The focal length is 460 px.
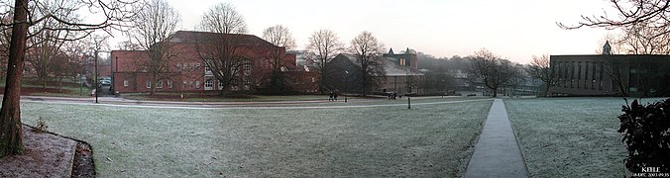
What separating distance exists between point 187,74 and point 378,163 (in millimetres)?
46418

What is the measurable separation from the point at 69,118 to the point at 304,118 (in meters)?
10.6

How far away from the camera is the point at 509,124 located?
19.6 metres

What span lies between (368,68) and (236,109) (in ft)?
113

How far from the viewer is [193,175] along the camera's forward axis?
1034cm

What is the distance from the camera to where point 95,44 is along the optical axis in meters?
44.3

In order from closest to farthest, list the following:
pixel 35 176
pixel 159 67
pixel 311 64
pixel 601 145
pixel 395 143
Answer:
1. pixel 35 176
2. pixel 601 145
3. pixel 395 143
4. pixel 159 67
5. pixel 311 64

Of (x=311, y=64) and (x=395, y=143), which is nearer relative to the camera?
(x=395, y=143)

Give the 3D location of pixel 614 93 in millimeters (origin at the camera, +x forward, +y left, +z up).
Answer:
(55688, -34122, -545)

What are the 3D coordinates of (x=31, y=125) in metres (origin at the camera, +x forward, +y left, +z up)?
(16.03, 10.70, -1.27)

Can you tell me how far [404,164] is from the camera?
11.7m

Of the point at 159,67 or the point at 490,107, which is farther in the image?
the point at 159,67

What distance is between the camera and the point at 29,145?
11234mm

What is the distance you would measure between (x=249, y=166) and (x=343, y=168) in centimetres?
237

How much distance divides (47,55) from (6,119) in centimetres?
4025

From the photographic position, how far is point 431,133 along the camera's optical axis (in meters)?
17.5

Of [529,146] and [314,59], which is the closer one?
[529,146]

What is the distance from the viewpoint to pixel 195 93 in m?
50.4

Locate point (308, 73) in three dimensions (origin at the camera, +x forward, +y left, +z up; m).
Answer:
(61.25, 3.53, 2.07)

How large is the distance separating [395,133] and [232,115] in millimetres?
10950

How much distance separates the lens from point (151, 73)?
47.2 metres

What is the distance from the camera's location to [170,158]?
11922 millimetres

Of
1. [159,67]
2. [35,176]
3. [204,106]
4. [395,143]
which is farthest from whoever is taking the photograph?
[159,67]
